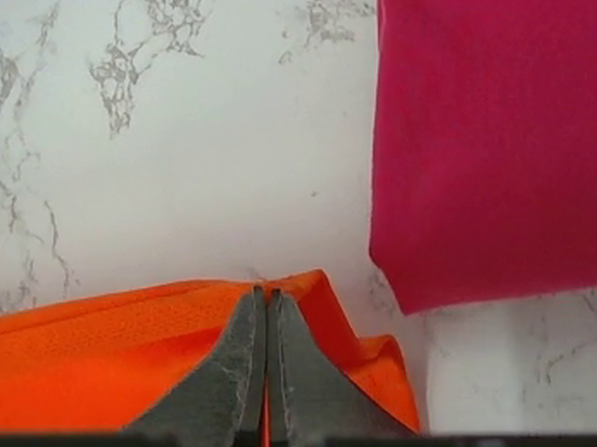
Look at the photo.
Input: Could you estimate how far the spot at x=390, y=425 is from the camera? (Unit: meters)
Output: Close to 0.082 meters.
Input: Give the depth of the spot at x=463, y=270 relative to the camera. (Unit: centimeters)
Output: Maybe 18.7 centimeters.
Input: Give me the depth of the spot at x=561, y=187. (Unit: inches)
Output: 7.1 inches from the camera.
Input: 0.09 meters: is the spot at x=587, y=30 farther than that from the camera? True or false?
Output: True
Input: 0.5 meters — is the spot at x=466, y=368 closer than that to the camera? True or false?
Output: True
